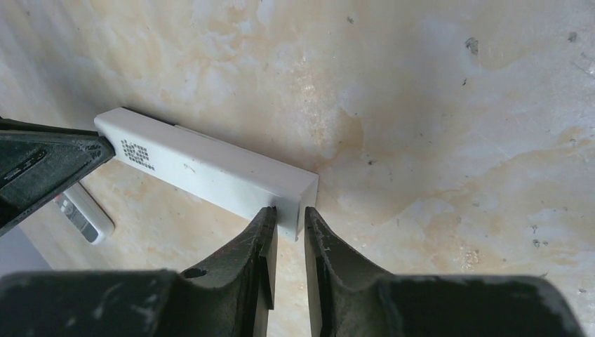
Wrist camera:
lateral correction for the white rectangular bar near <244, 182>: left
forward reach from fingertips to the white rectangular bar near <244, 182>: 1.3 cm
